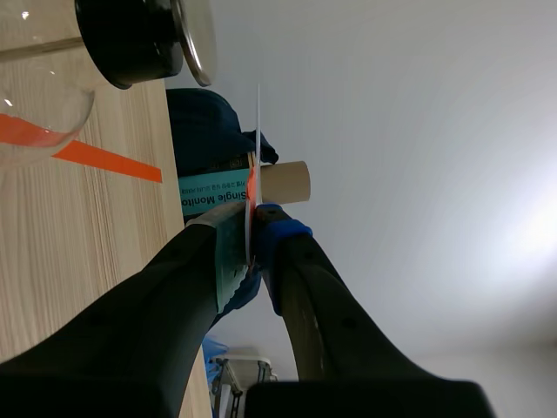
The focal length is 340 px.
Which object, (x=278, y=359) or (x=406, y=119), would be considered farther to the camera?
(x=278, y=359)

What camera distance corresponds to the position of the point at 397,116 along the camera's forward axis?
1.03 metres

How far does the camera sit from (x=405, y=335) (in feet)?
6.57

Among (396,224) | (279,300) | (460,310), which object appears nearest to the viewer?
(279,300)

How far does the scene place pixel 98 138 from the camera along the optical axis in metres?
0.32

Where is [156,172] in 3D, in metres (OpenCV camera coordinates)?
(-0.167, -0.045, 0.443)

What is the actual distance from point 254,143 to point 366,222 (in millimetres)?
847

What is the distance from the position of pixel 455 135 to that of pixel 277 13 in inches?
26.07

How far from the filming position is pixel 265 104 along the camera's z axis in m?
0.99

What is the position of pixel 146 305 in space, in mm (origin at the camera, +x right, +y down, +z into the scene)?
(-28, 20, 68)

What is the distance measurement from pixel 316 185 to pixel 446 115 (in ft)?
1.54

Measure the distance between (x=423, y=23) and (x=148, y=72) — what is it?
0.93 m

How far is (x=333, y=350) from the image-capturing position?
6.0 centimetres

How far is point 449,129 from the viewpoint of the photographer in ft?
3.48

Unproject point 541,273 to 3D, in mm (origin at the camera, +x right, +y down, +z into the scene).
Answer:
(1232, 315, 1605)

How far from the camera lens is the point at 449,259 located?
151.6 cm

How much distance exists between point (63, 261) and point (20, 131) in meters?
0.14

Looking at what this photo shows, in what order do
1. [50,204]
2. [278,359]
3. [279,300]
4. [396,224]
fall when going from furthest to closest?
[278,359] > [396,224] > [50,204] > [279,300]

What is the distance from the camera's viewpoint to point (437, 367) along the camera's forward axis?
2190 millimetres

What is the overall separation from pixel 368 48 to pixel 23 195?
2.898ft

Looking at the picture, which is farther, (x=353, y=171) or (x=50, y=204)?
(x=353, y=171)

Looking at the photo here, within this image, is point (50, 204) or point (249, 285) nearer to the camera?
point (50, 204)

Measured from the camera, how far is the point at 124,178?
1.176ft
